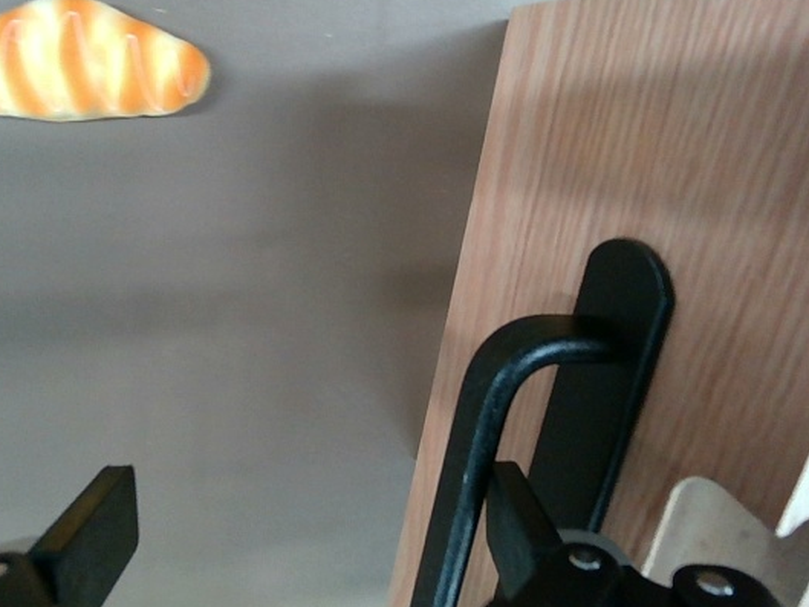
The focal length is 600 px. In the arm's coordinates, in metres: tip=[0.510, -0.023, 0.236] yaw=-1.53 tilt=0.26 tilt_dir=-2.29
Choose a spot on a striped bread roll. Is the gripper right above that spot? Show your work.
Striped bread roll: at (68, 57)
Where the gripper would land: (259, 216)
Gap right in the picture ≈ -0.092 m
Gap up in the picture ≈ 0.099 m
Picture right, in the arm's axes = (cos(yaw), sin(yaw)) = (cos(-1.53), sin(-1.53)) = (0.041, -0.999)
Picture up, in the arm's axes = (-sin(yaw), cos(yaw)) = (0.999, 0.041)
Move = gap right × picture right + gap up × picture up = -0.092 × (0.041, -0.999) + 0.099 × (0.999, 0.041) = (0.095, 0.096) m
Goal = tip + move = (0.510, -0.023) + (0.095, 0.096) = (0.605, 0.073) m
Length of the move = √(0.095² + 0.096²) = 0.135 m
Lined up (within 0.02 m)? 0.135 ≥ 0.02, so no
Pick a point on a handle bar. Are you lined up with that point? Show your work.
Handle bar: at (474, 459)
Where the gripper would land: (259, 216)
Gap right in the picture ≈ 0.044 m
Gap up in the picture ≈ -0.002 m
Picture right, in the arm's axes = (cos(yaw), sin(yaw)) = (cos(-1.53), sin(-1.53)) = (0.041, -0.999)
Picture up, in the arm's axes = (-sin(yaw), cos(yaw)) = (0.999, 0.041)
Move = gap right × picture right + gap up × picture up = 0.044 × (0.041, -0.999) + (-0.002) × (0.999, 0.041) = (0.000, -0.044) m
Goal = tip + move = (0.510, -0.023) + (0.000, -0.044) = (0.510, -0.067) m
Length of the move = √(0.000² + (-0.044)²) = 0.044 m
Lined up (within 0.02 m)? 0.044 ≥ 0.02, so no
